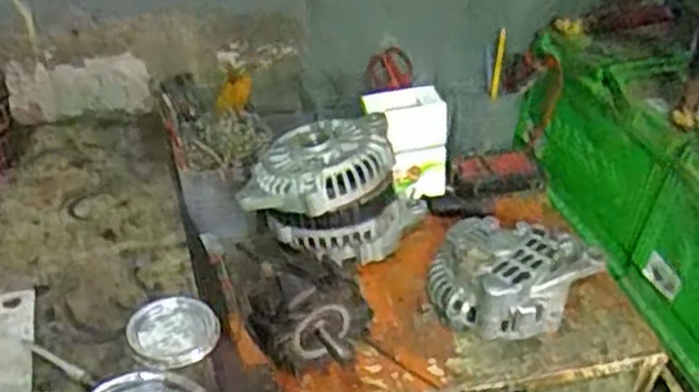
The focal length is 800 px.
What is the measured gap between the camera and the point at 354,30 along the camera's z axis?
1.037 meters

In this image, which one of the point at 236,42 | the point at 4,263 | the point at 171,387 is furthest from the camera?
the point at 236,42

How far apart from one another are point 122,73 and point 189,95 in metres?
0.086

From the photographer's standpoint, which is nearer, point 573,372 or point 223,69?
point 573,372

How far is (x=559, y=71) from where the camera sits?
3.481 feet

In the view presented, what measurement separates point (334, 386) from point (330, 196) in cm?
18.0

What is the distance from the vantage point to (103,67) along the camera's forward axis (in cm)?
96.6

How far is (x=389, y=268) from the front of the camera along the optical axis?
33.93 inches

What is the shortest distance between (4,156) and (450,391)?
20.29 inches

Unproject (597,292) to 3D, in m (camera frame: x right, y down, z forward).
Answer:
(0.258, 0.101, 0.843)

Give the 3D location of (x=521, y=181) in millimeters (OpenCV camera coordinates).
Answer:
(215, -18, 1017)

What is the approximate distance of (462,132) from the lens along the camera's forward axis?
1.014m

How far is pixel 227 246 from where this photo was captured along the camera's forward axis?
864 mm

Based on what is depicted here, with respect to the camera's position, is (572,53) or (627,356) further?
(572,53)

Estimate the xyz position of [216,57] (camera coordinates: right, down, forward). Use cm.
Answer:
(-16.7, -17.4, 100.9)

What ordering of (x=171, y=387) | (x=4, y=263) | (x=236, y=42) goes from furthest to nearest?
1. (x=236, y=42)
2. (x=4, y=263)
3. (x=171, y=387)

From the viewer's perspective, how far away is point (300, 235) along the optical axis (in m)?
0.806

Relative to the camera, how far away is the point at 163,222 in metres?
0.794

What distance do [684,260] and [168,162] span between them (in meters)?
0.550

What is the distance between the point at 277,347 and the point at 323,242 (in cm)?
15.7

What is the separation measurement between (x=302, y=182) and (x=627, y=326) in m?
0.355

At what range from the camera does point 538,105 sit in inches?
43.30

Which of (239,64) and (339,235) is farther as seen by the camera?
(239,64)
